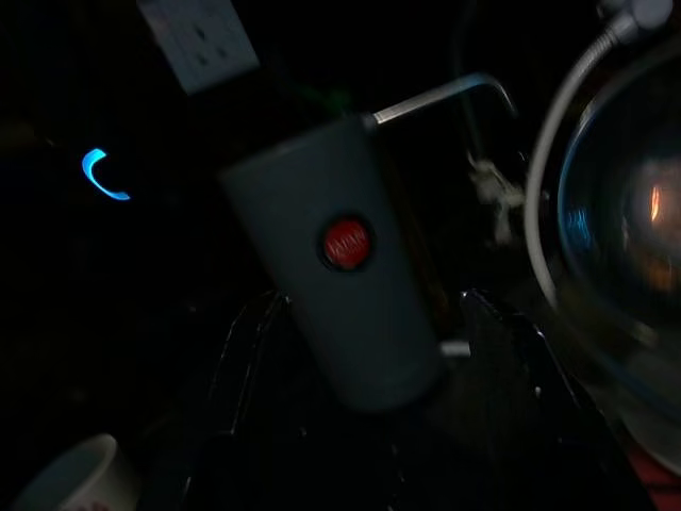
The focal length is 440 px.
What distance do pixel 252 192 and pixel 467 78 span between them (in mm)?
200

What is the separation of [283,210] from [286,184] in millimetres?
20

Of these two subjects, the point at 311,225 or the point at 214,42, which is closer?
the point at 311,225

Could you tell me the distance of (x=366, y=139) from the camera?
352 millimetres

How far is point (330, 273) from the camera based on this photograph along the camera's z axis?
13.46 inches

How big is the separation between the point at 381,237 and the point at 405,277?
4.9 cm

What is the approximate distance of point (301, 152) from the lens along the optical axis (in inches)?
12.71

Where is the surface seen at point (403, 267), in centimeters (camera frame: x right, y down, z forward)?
(5.2, 1.4, 37.8)

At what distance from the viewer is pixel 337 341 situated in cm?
37.1

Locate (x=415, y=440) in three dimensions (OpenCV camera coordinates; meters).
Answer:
(0.059, 0.156, 0.354)

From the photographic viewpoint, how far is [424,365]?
402mm

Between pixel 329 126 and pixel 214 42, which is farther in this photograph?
pixel 214 42

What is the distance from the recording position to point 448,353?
1.489 feet

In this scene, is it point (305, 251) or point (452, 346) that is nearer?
point (305, 251)

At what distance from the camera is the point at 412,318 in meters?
0.390

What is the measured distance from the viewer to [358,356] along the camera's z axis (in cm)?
37.5

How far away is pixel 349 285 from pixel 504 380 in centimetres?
27.1

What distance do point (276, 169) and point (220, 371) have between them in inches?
10.39

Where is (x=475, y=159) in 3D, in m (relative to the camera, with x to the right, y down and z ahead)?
(0.161, -0.112, 0.529)

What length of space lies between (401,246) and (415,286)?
0.141ft

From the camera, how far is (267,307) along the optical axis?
0.090 m
